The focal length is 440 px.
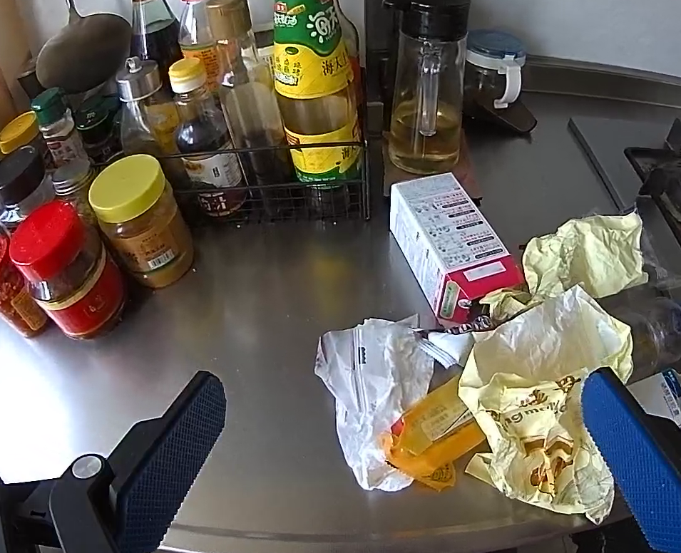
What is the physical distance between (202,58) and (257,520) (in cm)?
36.5

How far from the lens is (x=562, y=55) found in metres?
0.55

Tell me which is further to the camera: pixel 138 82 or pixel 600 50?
pixel 600 50

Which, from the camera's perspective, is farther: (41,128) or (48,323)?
(48,323)

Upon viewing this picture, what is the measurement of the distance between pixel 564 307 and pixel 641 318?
10.3 cm

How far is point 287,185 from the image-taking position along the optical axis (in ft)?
1.29

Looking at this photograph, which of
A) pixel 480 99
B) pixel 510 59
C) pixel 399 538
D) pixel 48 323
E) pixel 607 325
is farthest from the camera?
pixel 480 99

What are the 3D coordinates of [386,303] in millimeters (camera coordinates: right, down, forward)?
(39, 23, 372)

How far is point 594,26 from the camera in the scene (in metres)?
0.50

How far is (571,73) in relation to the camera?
1.795 feet

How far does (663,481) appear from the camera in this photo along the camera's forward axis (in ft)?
0.19

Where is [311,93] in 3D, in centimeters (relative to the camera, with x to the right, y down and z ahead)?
(-2.5, -14.2, 32.2)

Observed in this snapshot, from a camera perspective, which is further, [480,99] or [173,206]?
[480,99]

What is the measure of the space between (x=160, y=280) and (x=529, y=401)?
327 millimetres

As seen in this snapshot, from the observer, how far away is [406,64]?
368 mm

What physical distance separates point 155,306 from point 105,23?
30.2 cm

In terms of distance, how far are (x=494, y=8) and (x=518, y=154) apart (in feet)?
0.74

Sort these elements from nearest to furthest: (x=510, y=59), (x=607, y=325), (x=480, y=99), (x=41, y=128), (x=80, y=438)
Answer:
(x=607, y=325)
(x=80, y=438)
(x=41, y=128)
(x=510, y=59)
(x=480, y=99)

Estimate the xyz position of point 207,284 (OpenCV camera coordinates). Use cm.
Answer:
(-12.4, 0.9, 39.7)

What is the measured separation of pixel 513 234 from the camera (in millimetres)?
408

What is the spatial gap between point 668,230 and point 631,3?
0.38 metres

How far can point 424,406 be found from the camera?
0.795 ft

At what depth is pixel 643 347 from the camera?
0.27m
